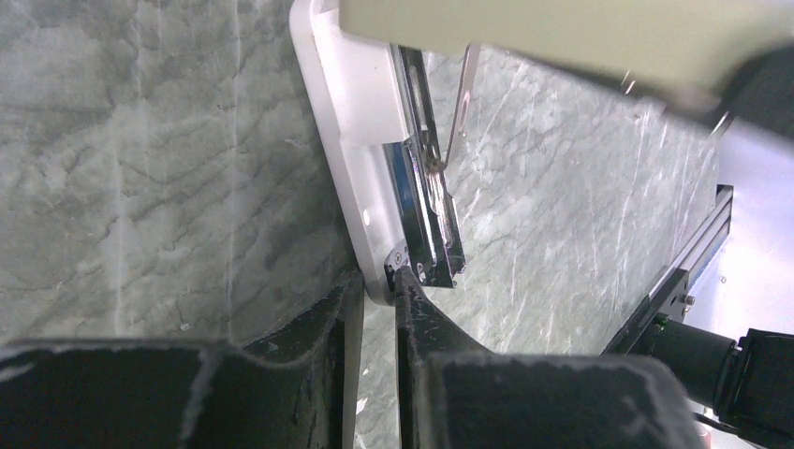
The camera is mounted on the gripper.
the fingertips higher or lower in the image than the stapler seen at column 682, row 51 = lower
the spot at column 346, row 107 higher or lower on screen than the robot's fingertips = higher
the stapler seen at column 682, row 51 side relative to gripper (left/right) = right
